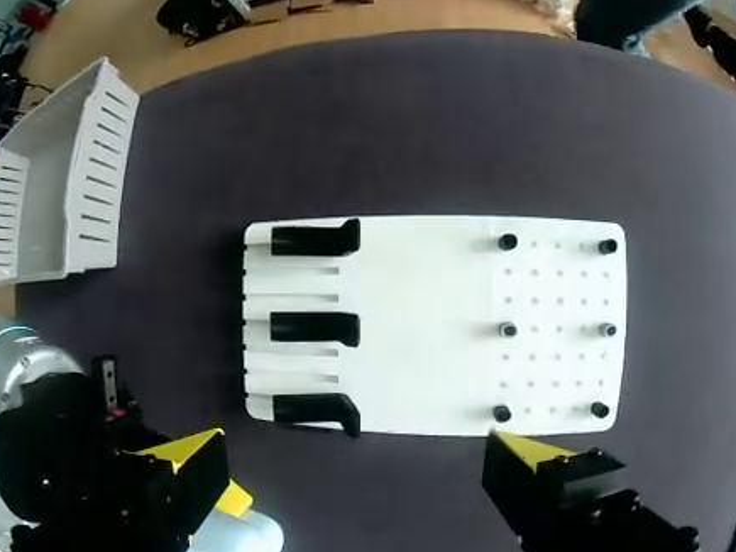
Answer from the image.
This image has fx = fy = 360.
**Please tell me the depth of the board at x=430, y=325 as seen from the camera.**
about 24.5 cm

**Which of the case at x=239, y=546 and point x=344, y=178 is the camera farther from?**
point x=344, y=178

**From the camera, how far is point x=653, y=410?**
about 20.9 cm

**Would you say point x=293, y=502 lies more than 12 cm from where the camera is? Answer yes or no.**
yes

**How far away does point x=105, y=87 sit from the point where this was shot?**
about 26.7 cm

